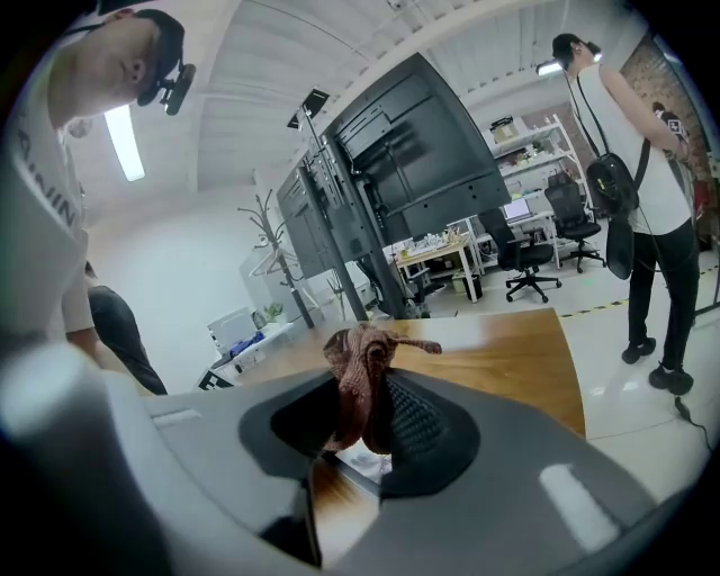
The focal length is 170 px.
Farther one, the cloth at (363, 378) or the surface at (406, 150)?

the surface at (406, 150)

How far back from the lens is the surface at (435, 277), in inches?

~118.4 in

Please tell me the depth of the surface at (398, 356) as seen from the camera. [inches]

~15.8 in

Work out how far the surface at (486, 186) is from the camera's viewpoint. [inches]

~15.5 in

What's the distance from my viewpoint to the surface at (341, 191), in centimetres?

~62.2 cm

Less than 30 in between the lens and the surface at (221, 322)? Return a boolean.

false

